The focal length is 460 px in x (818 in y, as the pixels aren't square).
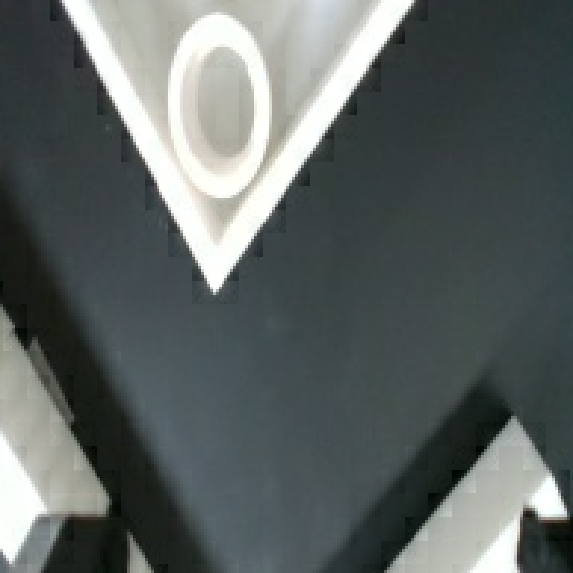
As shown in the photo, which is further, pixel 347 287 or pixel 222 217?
pixel 347 287

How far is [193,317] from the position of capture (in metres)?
0.19

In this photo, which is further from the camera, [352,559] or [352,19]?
[352,559]

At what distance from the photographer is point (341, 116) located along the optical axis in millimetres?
183

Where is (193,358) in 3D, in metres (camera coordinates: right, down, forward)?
(-0.039, 0.017, 0.196)

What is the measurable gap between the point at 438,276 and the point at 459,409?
0.04 m

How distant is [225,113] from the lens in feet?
0.58

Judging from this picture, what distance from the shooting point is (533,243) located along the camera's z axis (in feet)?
0.63

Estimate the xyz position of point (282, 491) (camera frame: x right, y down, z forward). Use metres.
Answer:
(-0.002, 0.051, 0.207)

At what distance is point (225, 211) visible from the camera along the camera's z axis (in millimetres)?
166

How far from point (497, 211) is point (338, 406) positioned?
3.14 inches

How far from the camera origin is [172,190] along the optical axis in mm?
155

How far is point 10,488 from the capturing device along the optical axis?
0.573 feet

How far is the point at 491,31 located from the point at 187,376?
0.471 feet

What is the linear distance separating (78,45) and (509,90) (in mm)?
165

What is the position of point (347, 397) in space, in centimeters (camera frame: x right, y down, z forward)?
(2.6, 2.7, 20.1)

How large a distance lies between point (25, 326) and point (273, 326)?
0.10m

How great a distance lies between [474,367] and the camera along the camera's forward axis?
0.20 m

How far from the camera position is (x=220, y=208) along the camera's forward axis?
0.17m

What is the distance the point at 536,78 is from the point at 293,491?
0.14 metres
